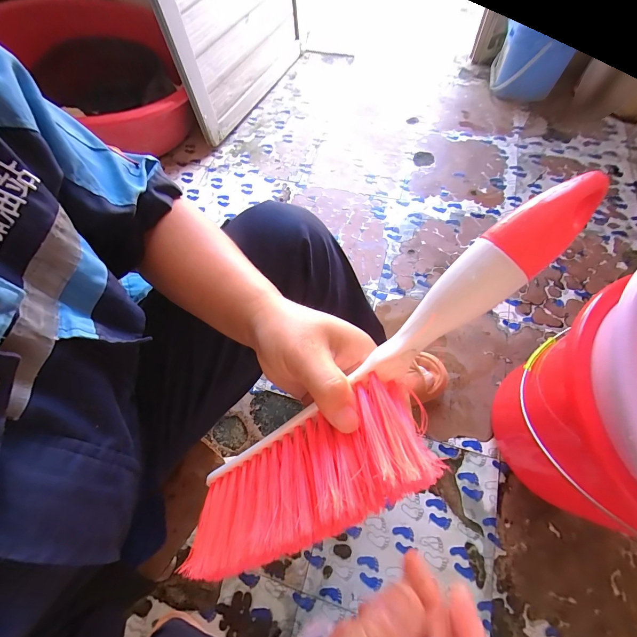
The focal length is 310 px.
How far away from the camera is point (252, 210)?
341 mm

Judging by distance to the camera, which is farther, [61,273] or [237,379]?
[237,379]

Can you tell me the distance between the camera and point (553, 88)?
1.186 metres

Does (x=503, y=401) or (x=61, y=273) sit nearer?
(x=61, y=273)

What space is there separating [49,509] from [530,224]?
0.290m

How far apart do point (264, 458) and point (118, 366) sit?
0.117 metres

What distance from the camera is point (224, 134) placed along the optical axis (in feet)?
3.432

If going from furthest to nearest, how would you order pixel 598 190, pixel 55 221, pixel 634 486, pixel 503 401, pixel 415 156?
pixel 415 156 → pixel 503 401 → pixel 634 486 → pixel 55 221 → pixel 598 190

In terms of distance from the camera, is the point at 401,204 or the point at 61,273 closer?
the point at 61,273

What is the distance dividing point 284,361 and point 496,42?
1768mm

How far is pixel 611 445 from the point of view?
31.7 cm

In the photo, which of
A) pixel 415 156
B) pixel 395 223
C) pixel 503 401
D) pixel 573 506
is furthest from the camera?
pixel 415 156

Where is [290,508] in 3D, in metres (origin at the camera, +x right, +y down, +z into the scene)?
(-0.015, 0.104, 0.168)

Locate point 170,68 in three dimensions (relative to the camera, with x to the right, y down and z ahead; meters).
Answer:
(-0.485, -0.824, 1.006)

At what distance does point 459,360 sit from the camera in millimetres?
679

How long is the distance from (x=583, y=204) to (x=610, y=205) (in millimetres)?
1090

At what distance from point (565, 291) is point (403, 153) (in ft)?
2.138

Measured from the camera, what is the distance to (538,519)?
0.551 metres

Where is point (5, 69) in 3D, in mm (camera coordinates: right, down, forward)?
(-166, -132, 162)

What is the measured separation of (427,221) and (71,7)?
4.661ft

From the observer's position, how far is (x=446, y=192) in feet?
2.992

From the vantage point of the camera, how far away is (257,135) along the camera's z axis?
3.530 feet

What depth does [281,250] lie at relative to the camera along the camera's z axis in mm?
335
